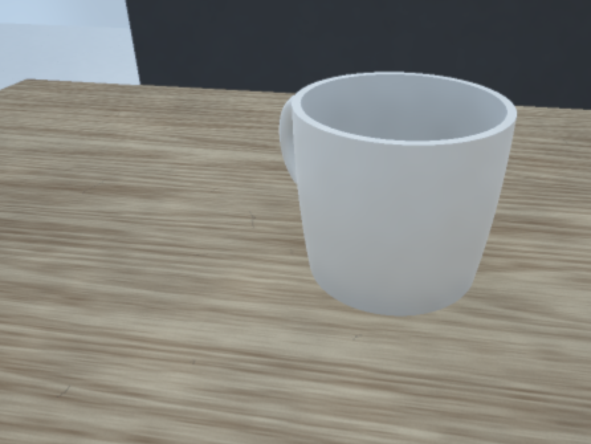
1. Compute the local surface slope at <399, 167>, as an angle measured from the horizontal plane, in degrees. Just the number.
89
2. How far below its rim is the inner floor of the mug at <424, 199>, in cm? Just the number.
8.0
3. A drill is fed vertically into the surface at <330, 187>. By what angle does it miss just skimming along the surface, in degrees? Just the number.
2
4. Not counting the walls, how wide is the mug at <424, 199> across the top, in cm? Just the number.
9.1
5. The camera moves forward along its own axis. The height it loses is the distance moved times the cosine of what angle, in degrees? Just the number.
59
